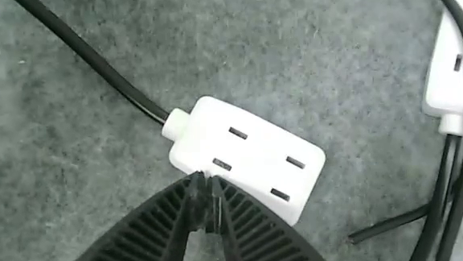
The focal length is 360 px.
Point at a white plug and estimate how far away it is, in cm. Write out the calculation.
Location: (221, 140)
Opposite edges: (168, 118), (311, 188)
Apparent span = sqrt((311 - 168)^2 + (188 - 118)^2) = 159 px
Real span: about 5.9 cm
Depth = focal length * real span / apparent span = 360 * 5.9 / 159 = 13.4 cm
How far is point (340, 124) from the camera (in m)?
0.15
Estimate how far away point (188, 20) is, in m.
0.15
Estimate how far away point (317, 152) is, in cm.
13.5
